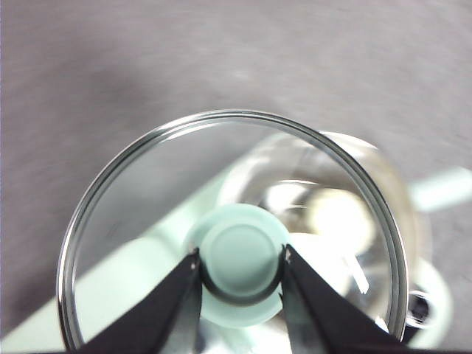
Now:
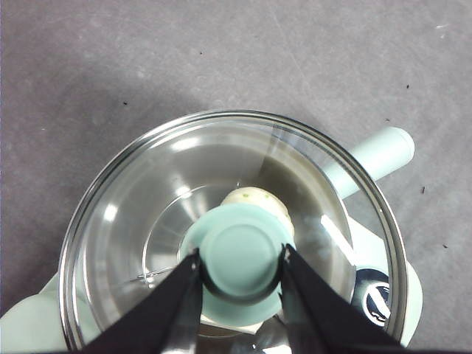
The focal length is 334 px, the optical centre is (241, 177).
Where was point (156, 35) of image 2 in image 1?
[258, 44]
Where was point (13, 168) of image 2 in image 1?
[121, 130]
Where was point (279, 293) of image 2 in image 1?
moved
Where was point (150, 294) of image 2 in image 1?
on the gripper
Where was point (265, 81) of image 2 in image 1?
[344, 104]
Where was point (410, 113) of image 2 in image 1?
[461, 161]
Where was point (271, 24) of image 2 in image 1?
[357, 57]
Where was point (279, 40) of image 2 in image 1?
[362, 72]
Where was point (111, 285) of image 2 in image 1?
hidden
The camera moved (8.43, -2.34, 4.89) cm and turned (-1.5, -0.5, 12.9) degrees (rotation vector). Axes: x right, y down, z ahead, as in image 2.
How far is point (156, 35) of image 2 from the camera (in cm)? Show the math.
In image 1: (258, 44)
Lens distortion: small
Corrected for the turn = (258, 44) rotated by (1.5, 0.5, -12.9) degrees = (230, 33)
Disparity in x = 230 - 156 = 74 px
Pixels from centre = 230 - 241 = -11 px
Depth = (focal length * move right - pixels from centre * move ahead) / disparity = (334 * 8.43 - (-11) * 4.89) / 74 = (2815.62 - (-53.79)) / 74 = 2869.41 / 74 = 38.8 cm
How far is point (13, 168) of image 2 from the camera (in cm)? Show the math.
In image 1: (121, 130)
Lens distortion: small
Corrected for the turn = (121, 130) rotated by (1.5, 0.5, -12.9) degrees = (115, 149)
Disparity in x = 115 - 13 = 102 px
Pixels from centre = 115 - 241 = -126 px
Depth = (focal length * move right - pixels from centre * move ahead) / disparity = (334 * 8.43 - (-126) * 4.89) / 102 = (2815.62 - (-616.14)) / 102 = 3431.76 / 102 = 33.6 cm
